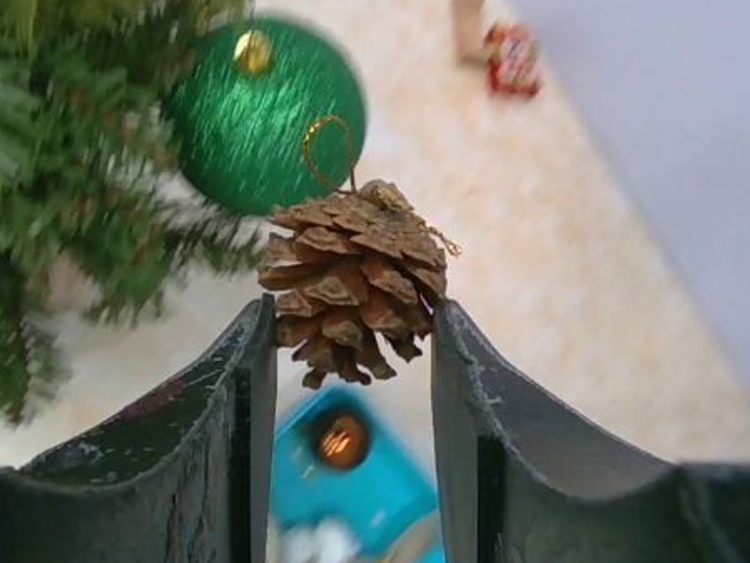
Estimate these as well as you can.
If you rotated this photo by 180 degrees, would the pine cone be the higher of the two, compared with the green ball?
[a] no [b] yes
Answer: [b] yes
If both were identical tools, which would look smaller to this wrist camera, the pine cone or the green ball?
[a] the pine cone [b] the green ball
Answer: [b] the green ball
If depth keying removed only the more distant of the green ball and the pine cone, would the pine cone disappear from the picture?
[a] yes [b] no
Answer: [b] no
